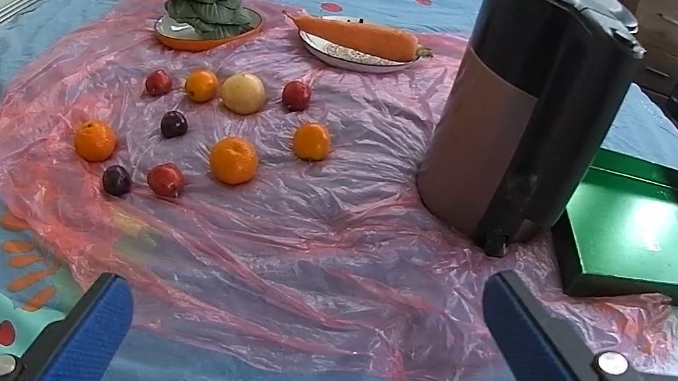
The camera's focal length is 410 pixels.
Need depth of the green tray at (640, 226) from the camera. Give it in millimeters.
about 371 mm
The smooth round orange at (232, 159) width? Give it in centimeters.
about 4.6 cm
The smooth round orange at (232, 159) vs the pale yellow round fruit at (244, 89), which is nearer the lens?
the smooth round orange
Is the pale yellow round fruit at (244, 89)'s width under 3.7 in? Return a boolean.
true
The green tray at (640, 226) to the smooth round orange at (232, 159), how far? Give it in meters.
about 0.473 m
